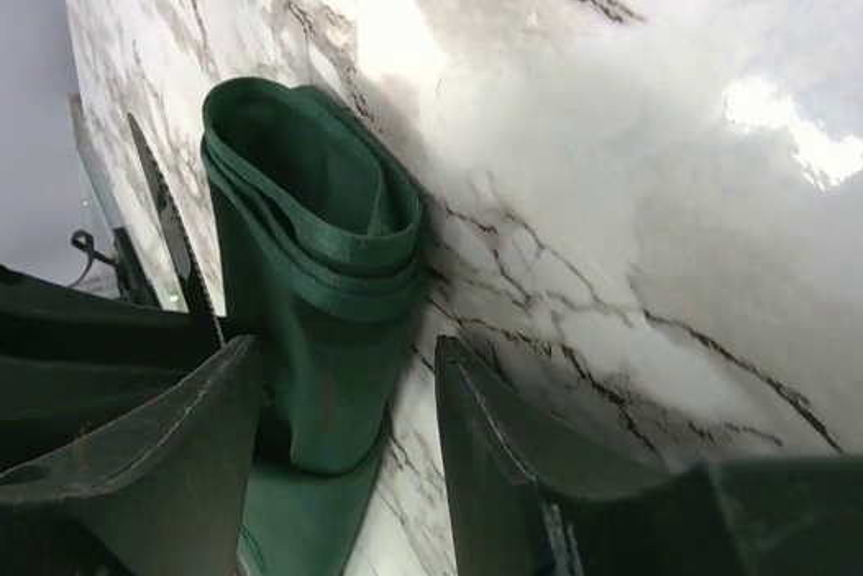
**Question:** how far the marble from gripper fingers
A. 11.2 inches
B. 7.5 inches
C. 3.3 inches
D. 5.0 inches
**Answer:** C. 3.3 inches

